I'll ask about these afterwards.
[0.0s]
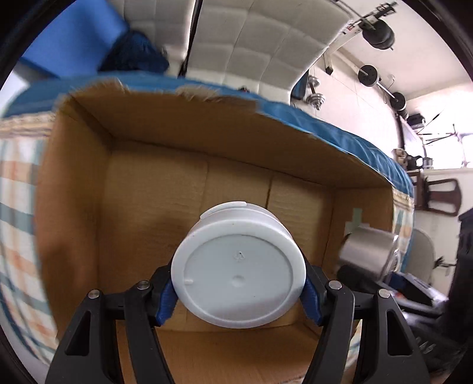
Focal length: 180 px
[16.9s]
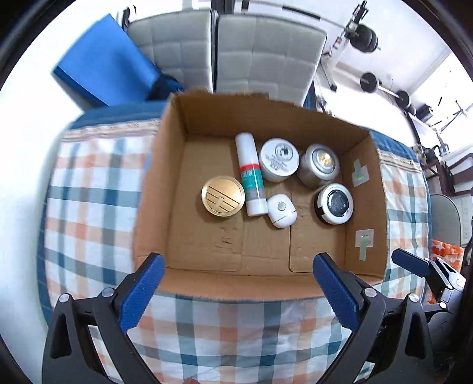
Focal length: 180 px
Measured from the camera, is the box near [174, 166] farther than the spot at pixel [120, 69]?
No
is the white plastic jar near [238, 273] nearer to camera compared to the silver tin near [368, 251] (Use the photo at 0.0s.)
Yes
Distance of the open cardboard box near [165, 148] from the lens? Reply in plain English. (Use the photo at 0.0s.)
179 mm, roughly.
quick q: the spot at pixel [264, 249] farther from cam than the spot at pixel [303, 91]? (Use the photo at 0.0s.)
No
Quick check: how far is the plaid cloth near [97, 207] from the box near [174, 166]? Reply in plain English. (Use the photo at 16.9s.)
I get 180 mm.
